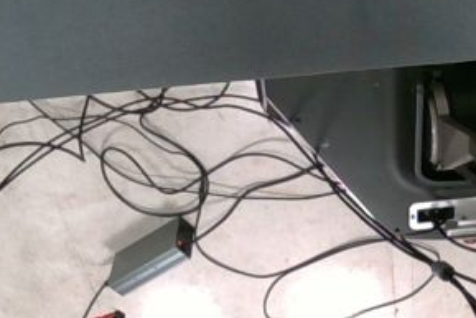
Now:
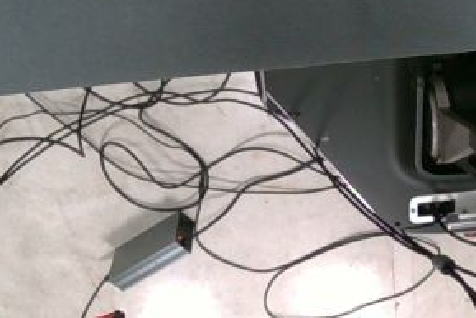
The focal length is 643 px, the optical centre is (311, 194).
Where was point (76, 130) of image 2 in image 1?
[77, 136]
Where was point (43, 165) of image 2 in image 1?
[44, 170]
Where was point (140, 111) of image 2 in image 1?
[141, 116]
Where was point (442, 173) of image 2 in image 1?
[441, 180]
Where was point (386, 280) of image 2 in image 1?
[385, 286]
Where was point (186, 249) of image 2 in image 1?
[186, 254]
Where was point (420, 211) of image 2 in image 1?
[420, 217]
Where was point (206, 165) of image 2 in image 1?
[206, 171]
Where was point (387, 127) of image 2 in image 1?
[387, 134]
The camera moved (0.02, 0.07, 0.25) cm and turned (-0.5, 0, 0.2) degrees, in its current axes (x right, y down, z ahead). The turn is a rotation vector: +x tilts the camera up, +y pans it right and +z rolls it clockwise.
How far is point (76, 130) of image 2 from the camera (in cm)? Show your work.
In image 1: (77, 136)
Lens distortion: small
Corrected for the turn = (77, 136) rotated by (0.5, 0, -0.2) degrees = (77, 131)
Shift in x = 77 - 76 = 1 px, too small to triangulate
Estimated depth ~ 126.0 cm
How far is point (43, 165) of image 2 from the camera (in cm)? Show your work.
In image 1: (44, 170)
Lens distortion: small
Corrected for the turn = (44, 170) rotated by (0.5, 0, -0.2) degrees = (44, 165)
Shift in x = 44 - 43 = 1 px, too small to triangulate
Estimated depth ~ 131.8 cm
